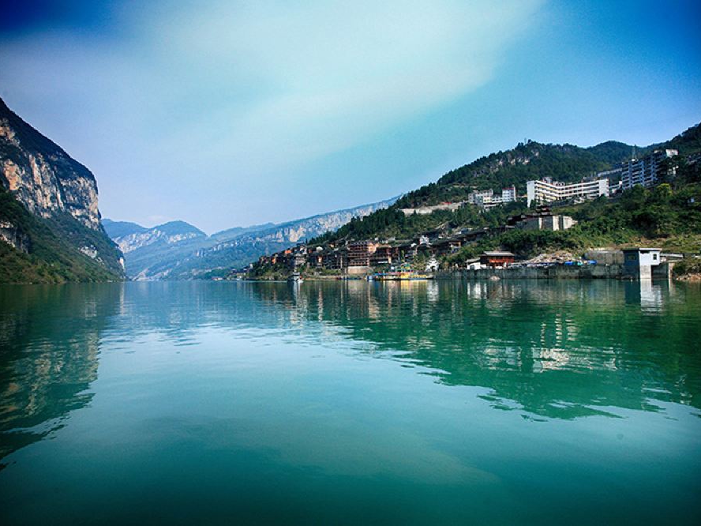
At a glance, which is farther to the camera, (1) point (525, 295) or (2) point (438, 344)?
(1) point (525, 295)

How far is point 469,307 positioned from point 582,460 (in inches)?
1111

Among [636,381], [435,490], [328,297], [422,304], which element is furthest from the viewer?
[328,297]

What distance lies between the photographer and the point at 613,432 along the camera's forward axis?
324 inches

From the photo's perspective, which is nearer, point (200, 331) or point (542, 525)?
point (542, 525)

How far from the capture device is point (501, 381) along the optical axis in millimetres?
12104

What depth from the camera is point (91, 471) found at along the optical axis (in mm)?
7132

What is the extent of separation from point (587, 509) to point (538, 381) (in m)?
6.77

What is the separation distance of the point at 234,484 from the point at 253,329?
1954cm

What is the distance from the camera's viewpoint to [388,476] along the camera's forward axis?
6667 mm

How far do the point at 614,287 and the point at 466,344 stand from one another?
46710 mm

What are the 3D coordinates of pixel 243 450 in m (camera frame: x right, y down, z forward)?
(-1.91, 3.38, 7.91)

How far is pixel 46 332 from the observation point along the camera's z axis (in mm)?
23898

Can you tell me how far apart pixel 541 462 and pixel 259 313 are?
31.2m

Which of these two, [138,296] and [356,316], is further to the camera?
[138,296]

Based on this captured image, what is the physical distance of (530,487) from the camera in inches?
245

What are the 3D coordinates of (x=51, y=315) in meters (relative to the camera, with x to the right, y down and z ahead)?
(-22.17, 3.94, 33.25)

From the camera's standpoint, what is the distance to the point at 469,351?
16.6 meters

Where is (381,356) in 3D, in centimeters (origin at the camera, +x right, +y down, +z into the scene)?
(119, 354, 1639)

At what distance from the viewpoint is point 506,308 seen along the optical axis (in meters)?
32.6

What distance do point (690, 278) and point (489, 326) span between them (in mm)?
62379

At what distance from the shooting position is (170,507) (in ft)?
19.5

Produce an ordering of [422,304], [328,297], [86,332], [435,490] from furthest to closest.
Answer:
1. [328,297]
2. [422,304]
3. [86,332]
4. [435,490]
